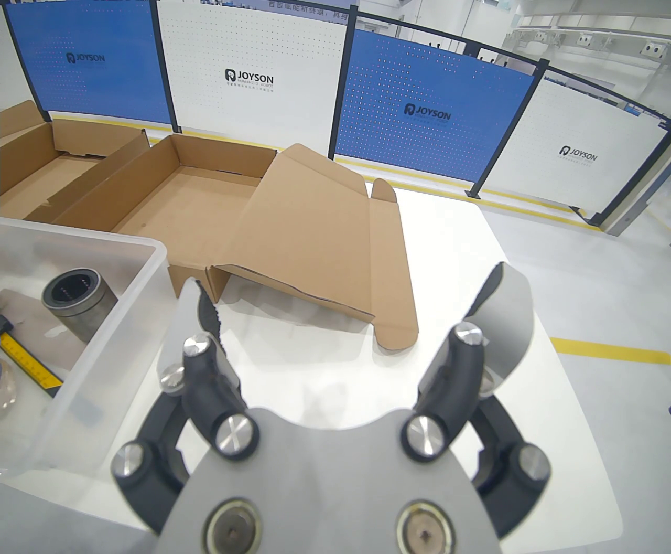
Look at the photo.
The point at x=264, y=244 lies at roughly 32 cm from the camera.
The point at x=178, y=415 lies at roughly 8 cm from the camera.
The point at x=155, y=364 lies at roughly 25 cm from the camera.
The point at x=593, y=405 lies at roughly 107 cm from the camera.
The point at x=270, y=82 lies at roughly 195 cm from the camera.
